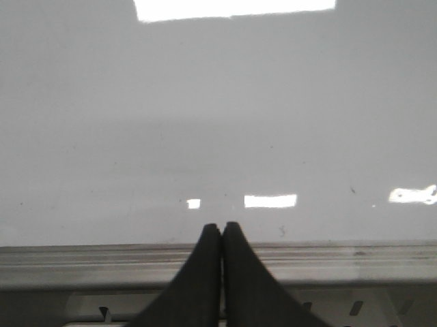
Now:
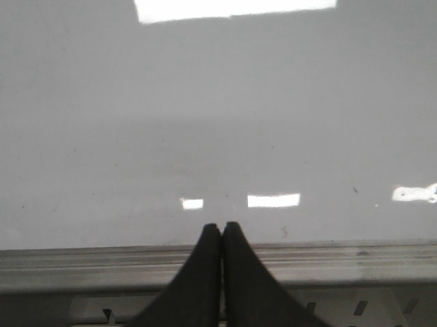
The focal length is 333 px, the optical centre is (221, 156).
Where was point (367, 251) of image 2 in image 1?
[363, 251]
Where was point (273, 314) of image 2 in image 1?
on the gripper
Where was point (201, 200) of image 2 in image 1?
[199, 200]
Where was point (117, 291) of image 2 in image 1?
[115, 289]
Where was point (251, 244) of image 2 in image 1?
[251, 244]
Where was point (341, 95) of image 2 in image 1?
[339, 96]
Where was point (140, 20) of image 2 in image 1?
[140, 19]
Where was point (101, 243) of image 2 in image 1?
[99, 241]
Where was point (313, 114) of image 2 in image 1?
[311, 115]
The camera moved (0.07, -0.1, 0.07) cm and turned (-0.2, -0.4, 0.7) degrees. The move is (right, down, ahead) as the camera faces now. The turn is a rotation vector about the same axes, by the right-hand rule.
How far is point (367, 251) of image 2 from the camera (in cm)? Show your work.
Match in image 1: (363, 251)
Lens distortion: small
Without the rotation = (363, 251) rotated by (0.2, 0.4, -0.7) degrees = (367, 248)
Disparity in y = 248 - 251 = -3 px, too small to triangulate
Depth: about 16.0 cm
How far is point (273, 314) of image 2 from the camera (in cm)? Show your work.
Match in image 1: it moves with the camera, so can't triangulate
Depth: about 6.3 cm
